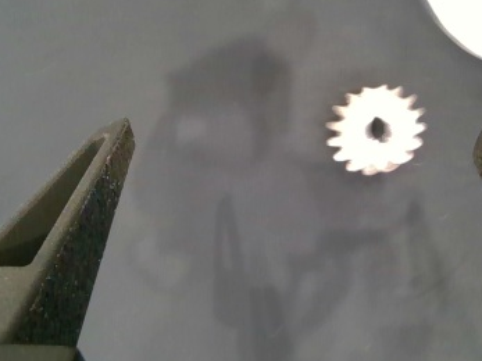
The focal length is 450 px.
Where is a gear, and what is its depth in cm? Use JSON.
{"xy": [379, 128], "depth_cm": 22.5}
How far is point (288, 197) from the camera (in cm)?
24.4
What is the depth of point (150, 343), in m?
0.25
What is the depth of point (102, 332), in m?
0.25
